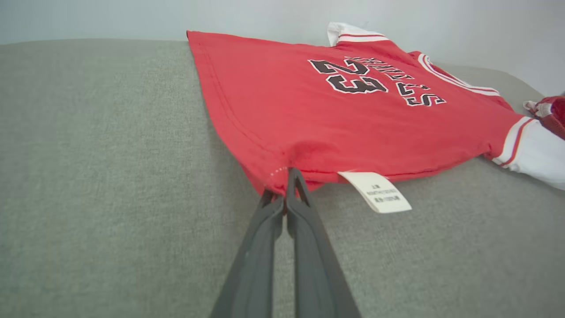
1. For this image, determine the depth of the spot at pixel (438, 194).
~0.174 m
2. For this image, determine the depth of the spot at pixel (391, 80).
~0.276 m
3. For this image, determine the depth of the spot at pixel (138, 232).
~0.118 m
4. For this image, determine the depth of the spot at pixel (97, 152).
~0.143 m
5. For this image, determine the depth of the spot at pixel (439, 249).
~0.146 m
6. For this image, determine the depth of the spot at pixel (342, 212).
~0.147 m
